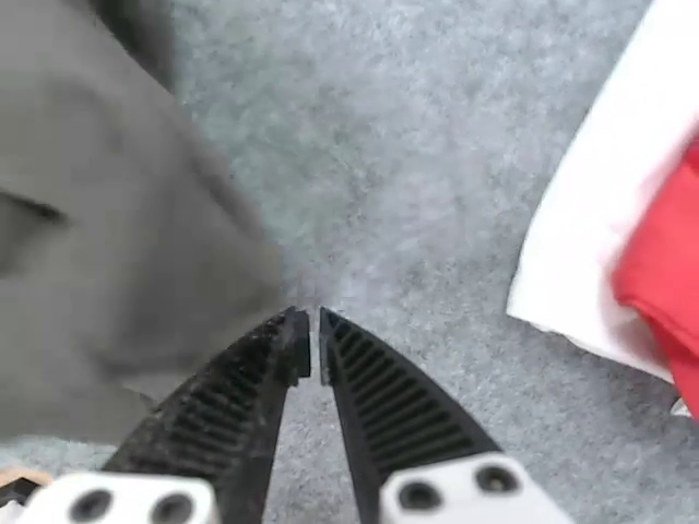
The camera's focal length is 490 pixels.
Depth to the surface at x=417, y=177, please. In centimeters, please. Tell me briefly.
16.1 cm, roughly.
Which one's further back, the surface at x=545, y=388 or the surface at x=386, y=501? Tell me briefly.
The farther one is the surface at x=545, y=388.
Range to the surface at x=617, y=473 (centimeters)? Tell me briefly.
Somewhere near 20.9 cm.
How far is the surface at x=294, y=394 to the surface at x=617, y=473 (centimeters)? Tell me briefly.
It comes to 14.2 cm.
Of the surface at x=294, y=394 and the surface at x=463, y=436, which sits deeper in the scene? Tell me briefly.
I'd go with the surface at x=294, y=394.
